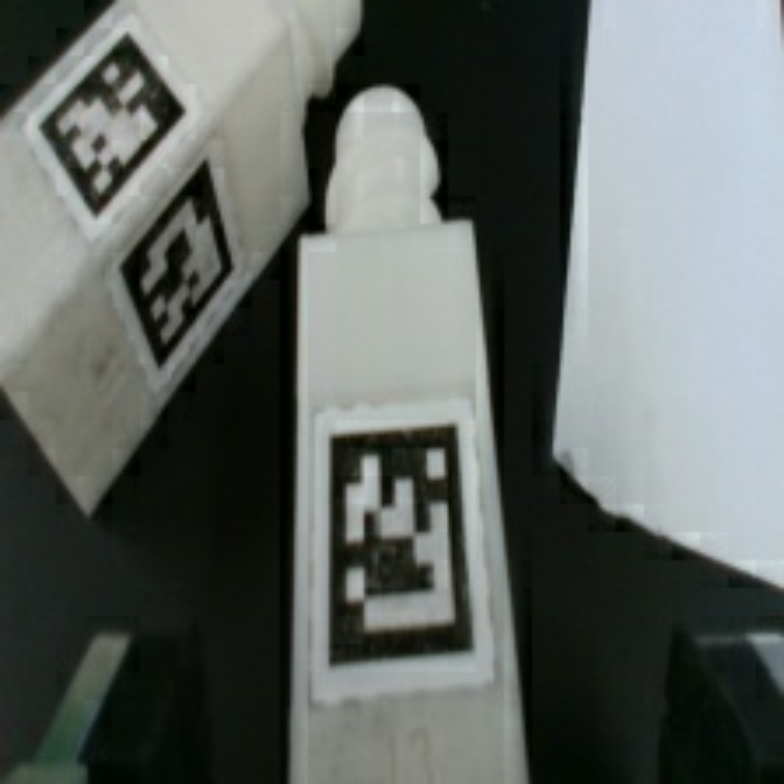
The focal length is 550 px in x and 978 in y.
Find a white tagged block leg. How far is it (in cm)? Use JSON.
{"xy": [407, 666], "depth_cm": 7.5}
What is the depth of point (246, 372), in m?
0.124
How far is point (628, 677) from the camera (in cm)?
10.4
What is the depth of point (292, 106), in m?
0.121
